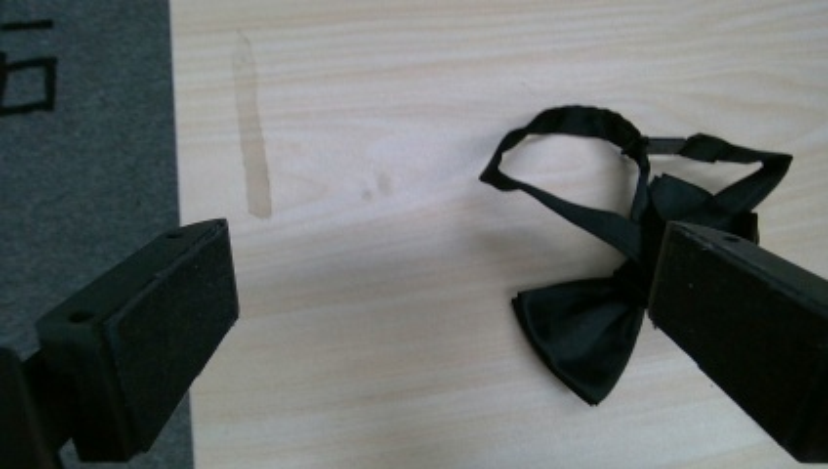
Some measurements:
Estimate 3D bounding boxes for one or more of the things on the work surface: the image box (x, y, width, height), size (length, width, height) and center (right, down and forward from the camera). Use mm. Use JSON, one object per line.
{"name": "black bow tie", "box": [480, 106, 311, 299], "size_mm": [136, 96, 37], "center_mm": [82, -17, 168]}

